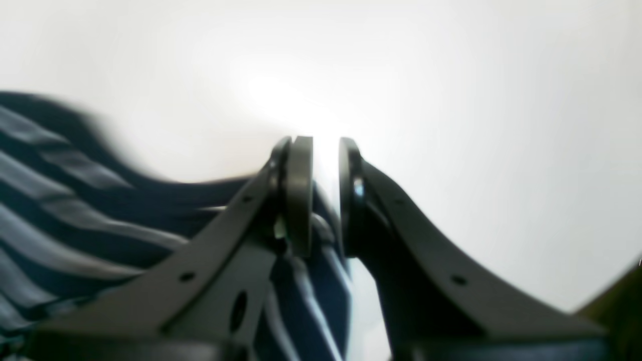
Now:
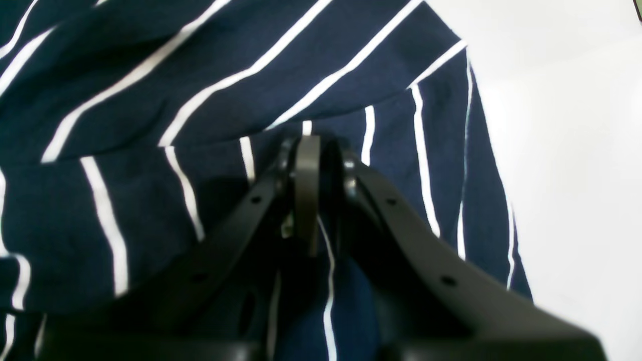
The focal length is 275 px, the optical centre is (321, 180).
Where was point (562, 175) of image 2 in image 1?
out of view
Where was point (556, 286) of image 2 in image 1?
[418, 83]
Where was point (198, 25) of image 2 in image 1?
out of view
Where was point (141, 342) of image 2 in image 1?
on the gripper
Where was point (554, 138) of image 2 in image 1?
out of view
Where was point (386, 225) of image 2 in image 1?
on the gripper
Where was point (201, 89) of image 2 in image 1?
out of view
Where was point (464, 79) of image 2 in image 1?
out of view
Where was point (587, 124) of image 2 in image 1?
out of view
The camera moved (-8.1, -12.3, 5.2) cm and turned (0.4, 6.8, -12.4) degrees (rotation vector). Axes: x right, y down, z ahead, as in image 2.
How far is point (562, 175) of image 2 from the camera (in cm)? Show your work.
In image 1: out of view, so can't triangulate
Estimated depth ≈ 16.3 cm
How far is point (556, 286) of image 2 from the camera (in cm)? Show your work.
In image 1: (418, 83)
Lens distortion: small
Without the rotation = (418, 83) rotated by (-0.4, -6.8, 12.4) degrees = (400, 107)
Disparity in y = 107 - 286 = -179 px
Pixels from centre = 107 - 180 = -73 px
Depth = (focal length * move down - pixels from centre * move ahead) / disparity = (275 * (-12.3) - (-73) * 5.2) / (-179) = (-3382.5 - (-379.6)) / (-179) = -3002.9 / (-179) = 16.8 cm
